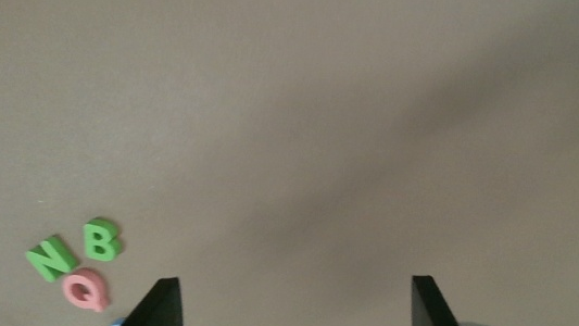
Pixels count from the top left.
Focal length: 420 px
> Tell me the sideways distance I'd have to cover to line up with the green letter at (52, 258).
A. right 205 mm
B. left 205 mm
B.
> Is the green letter at (52, 258) beyond where the jaws end up after a 70 mm advance along their pointing direction?
A. No
B. Yes
B.
